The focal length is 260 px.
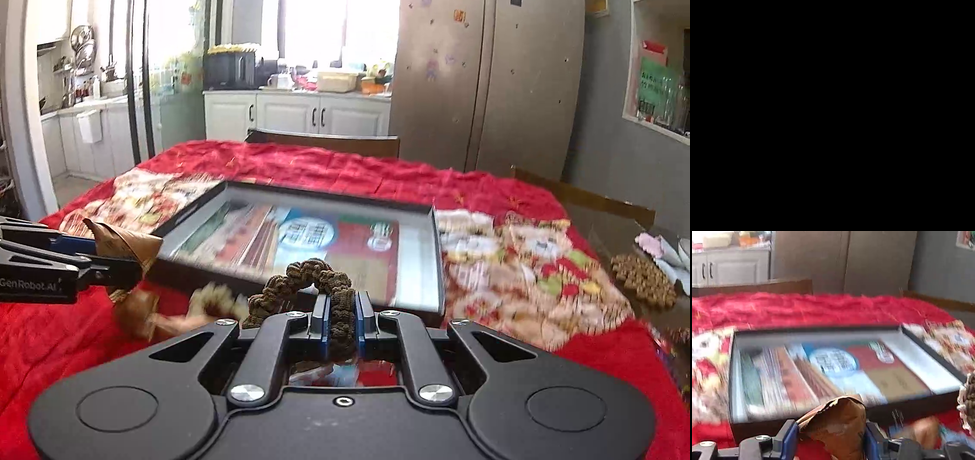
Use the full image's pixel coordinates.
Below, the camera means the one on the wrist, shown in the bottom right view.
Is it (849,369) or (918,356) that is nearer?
(849,369)

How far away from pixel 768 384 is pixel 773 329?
0.121 m

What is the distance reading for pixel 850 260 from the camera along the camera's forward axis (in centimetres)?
153.8

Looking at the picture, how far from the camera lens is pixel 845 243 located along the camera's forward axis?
4.866 ft

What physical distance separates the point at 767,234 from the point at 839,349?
1711 mm

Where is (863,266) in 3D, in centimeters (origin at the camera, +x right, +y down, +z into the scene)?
(19.2, -51.0, 157.5)

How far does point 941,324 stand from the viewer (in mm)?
647

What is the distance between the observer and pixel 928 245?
1.547 m

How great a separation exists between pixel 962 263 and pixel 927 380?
1203mm

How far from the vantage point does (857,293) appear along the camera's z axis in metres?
1.638

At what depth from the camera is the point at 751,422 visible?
227 millimetres

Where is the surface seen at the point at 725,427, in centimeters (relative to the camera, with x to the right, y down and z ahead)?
(-12.2, 9.1, 25.9)

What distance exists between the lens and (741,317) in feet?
1.792

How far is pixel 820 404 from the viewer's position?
1.019 feet

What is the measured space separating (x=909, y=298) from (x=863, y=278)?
761 mm

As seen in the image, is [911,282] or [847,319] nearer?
[847,319]

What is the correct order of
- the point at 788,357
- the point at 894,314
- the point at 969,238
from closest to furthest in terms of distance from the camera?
1. the point at 788,357
2. the point at 894,314
3. the point at 969,238

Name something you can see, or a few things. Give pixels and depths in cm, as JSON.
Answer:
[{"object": "crinkled brown paper pyramid packet", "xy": [836, 431], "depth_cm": 13.0}, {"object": "shallow black cardboard box", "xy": [915, 402], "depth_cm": 29.0}]
